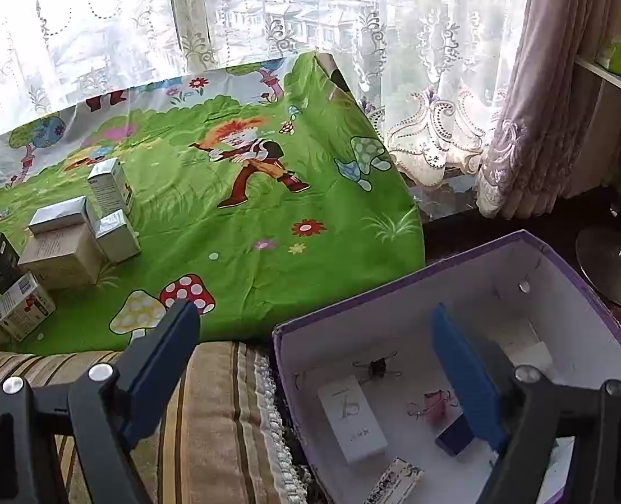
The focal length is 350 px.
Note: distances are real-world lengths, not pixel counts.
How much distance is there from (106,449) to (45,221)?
39.4 centimetres

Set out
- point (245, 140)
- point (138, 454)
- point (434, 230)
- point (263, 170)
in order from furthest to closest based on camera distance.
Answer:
1. point (434, 230)
2. point (245, 140)
3. point (263, 170)
4. point (138, 454)

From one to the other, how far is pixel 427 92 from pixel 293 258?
2.640ft

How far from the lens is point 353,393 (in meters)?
0.319

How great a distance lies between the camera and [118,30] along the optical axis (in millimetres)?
584

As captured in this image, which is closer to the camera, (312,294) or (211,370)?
(211,370)

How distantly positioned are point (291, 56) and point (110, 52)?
1.444 ft

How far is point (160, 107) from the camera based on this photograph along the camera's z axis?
0.642m

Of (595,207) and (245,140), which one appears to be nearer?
(245,140)

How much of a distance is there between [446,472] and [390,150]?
0.961m

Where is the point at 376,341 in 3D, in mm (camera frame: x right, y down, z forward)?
(73, 102, 376)

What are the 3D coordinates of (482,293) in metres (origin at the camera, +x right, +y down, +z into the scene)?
(0.223, 0.059, 0.410)

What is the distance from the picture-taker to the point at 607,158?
1.063 meters

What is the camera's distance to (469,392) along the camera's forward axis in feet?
0.265

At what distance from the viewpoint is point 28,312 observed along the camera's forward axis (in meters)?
0.282

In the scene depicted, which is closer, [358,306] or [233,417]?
[233,417]

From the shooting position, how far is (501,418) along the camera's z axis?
0.064m

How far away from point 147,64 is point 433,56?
75.0 centimetres

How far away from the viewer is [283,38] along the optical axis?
67.7 cm

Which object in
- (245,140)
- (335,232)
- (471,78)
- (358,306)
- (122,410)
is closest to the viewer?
(122,410)

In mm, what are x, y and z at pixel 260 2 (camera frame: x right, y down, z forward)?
(-117, -551, 618)

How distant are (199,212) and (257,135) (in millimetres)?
202

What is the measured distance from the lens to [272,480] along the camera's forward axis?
16.5 centimetres
